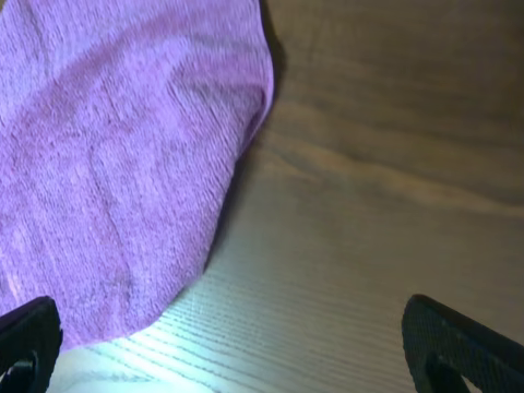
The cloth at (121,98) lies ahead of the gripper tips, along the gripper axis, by 0.207 m.
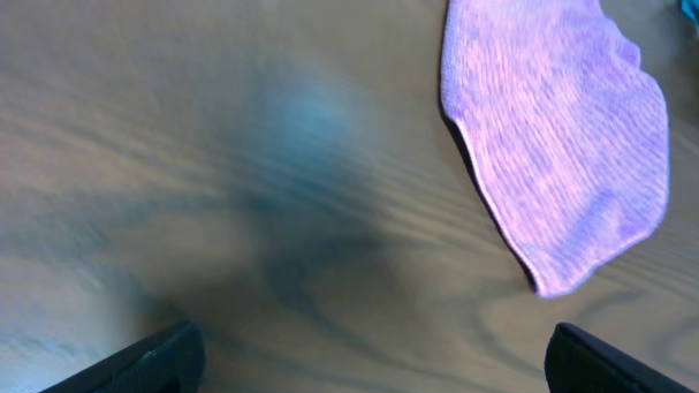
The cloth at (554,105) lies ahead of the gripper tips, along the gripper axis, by 0.255 m.
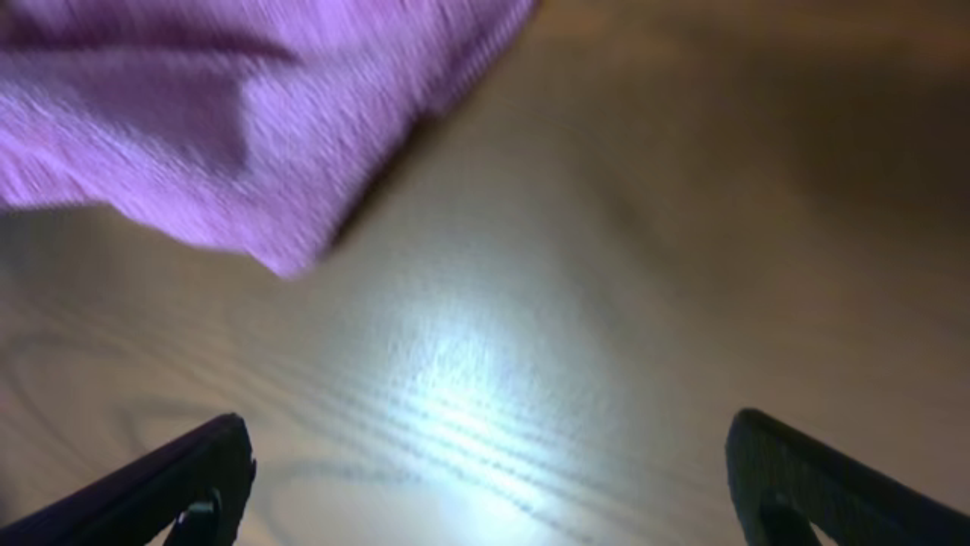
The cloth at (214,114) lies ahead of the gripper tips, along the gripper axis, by 0.137 m.
